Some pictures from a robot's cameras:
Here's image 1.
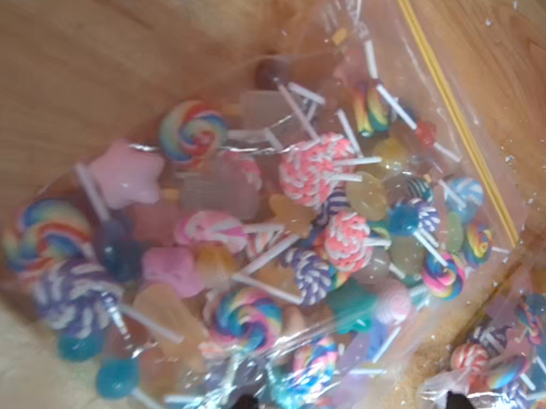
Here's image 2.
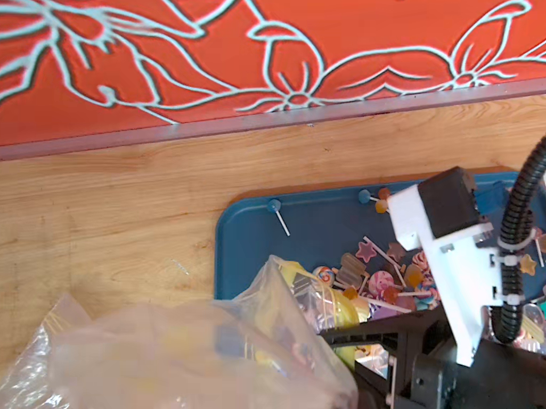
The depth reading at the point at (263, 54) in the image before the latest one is 164 mm.
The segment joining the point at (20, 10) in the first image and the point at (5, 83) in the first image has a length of 23 mm.
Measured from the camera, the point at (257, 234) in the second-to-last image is 150 mm away.
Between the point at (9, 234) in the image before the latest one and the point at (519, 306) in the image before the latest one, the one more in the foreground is the point at (9, 234) in the image before the latest one.
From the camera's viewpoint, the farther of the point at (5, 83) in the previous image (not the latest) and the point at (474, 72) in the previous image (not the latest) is the point at (474, 72) in the previous image (not the latest).
